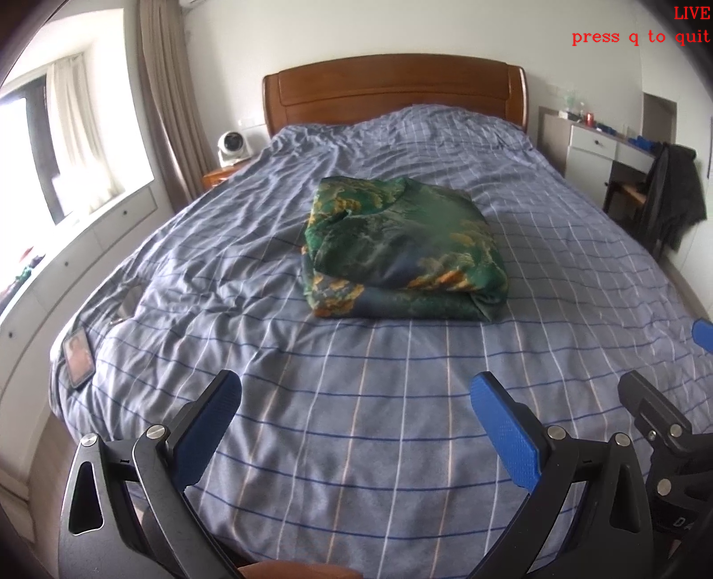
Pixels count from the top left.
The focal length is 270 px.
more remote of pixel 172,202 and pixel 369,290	pixel 172,202
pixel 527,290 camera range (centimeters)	31.9
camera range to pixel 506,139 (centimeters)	107.3
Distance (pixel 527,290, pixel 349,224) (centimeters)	25.0
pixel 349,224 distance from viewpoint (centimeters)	31.1
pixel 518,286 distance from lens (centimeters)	32.9
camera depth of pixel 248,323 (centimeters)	34.4
